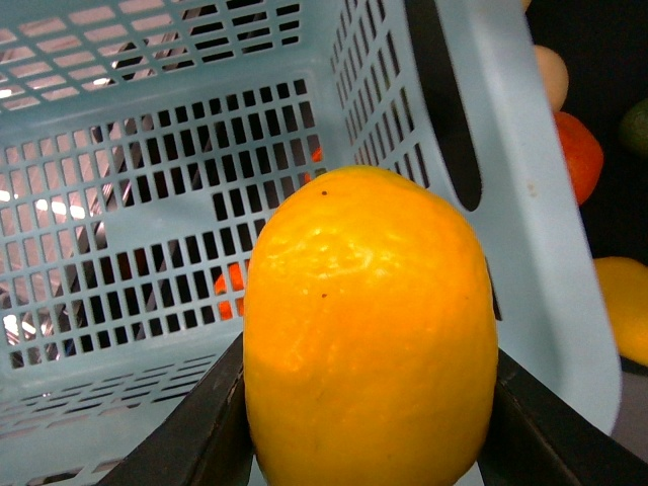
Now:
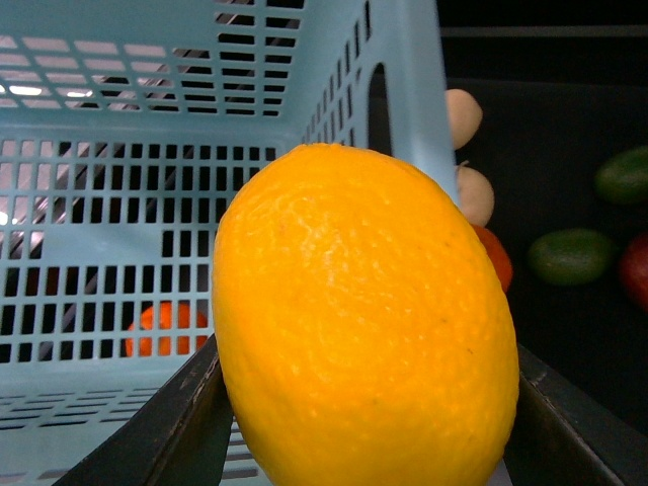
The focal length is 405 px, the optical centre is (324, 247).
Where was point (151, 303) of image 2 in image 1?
[219, 268]
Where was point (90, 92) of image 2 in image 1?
[101, 68]
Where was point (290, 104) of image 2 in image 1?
[309, 24]
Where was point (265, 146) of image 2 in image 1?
[292, 79]
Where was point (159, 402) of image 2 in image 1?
on the gripper
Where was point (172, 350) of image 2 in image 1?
hidden
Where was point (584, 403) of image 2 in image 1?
on the gripper
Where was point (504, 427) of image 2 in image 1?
on the gripper
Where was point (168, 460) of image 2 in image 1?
on the gripper
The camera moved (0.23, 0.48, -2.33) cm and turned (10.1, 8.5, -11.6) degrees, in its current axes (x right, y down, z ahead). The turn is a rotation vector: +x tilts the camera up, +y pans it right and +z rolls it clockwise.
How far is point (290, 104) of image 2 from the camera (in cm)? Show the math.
In image 1: (309, 24)
Lens distortion: small
Corrected for the turn = (309, 24) rotated by (-10.1, -8.5, 11.6) degrees = (287, 103)
Disparity in x = 287 - 290 = -3 px, too small to triangulate
Estimated depth ≈ 32.8 cm
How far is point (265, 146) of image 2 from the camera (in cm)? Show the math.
In image 1: (292, 79)
Lens distortion: small
Corrected for the turn = (292, 79) rotated by (-10.1, -8.5, 11.6) degrees = (261, 147)
Disparity in x = 261 - 265 = -4 px, too small to triangulate
Estimated depth ≈ 36.1 cm
